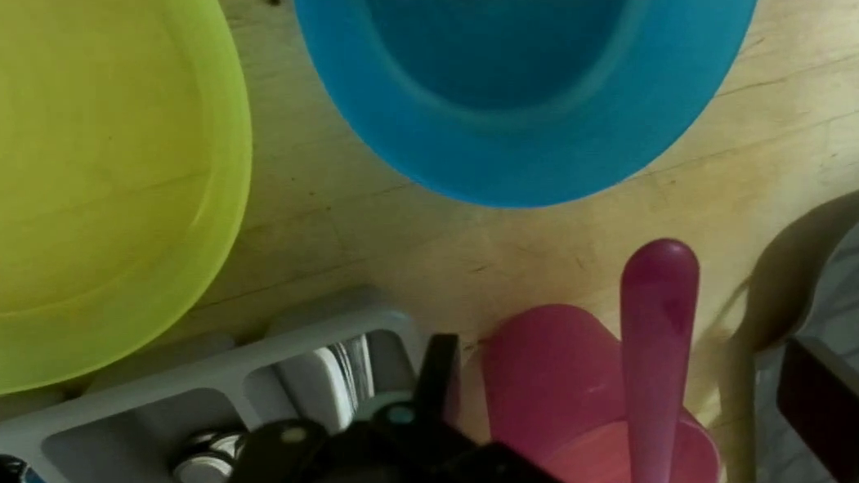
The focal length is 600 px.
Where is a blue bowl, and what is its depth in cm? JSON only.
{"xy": [518, 169], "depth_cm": 18.4}
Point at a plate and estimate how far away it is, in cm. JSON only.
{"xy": [100, 157], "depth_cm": 18.3}
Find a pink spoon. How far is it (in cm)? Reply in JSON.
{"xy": [659, 346], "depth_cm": 16.0}
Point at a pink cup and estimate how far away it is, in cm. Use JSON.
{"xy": [547, 370], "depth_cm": 21.6}
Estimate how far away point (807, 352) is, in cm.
14.6
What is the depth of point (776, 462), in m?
0.32
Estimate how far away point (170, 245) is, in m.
0.20
